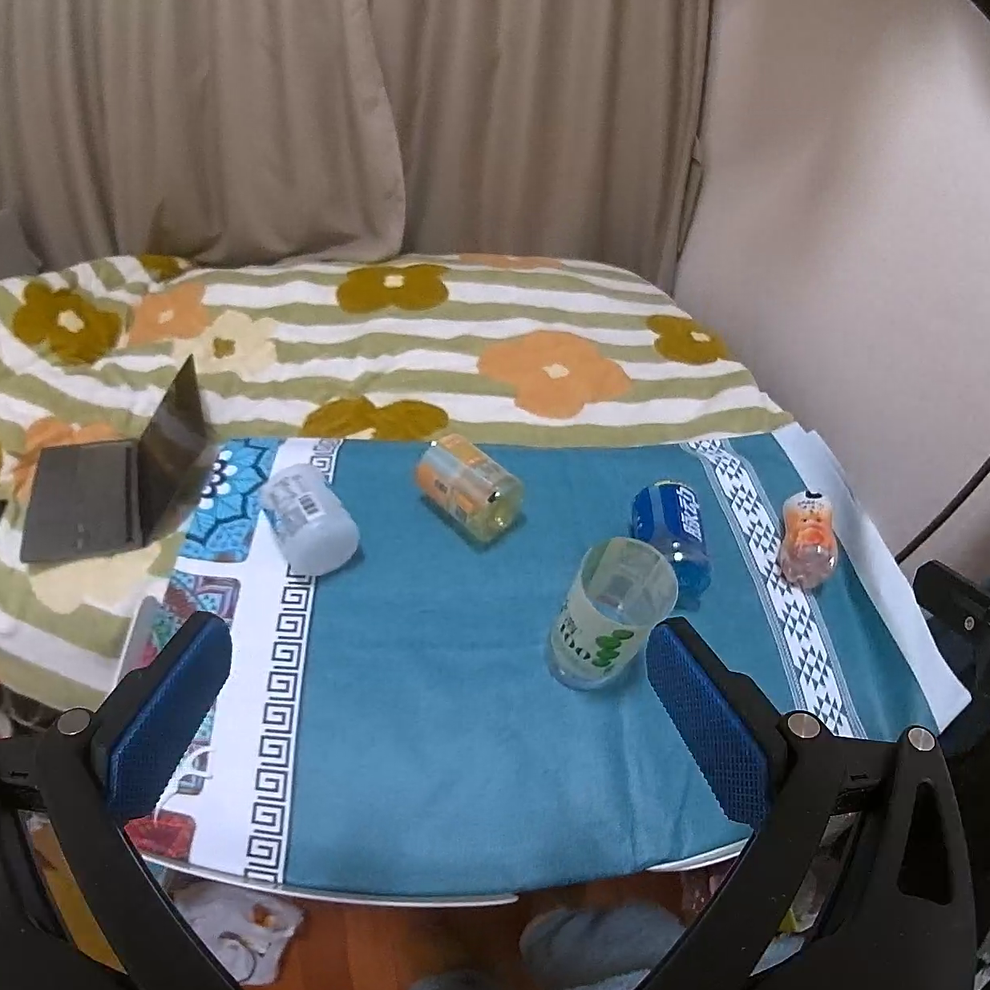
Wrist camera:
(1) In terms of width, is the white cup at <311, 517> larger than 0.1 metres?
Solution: Nope.
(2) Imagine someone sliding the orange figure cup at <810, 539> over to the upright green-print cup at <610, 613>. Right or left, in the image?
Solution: Left.
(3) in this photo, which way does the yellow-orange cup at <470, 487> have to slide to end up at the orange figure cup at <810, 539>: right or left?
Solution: Right.
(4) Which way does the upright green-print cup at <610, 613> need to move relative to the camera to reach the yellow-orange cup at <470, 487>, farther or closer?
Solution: Farther.
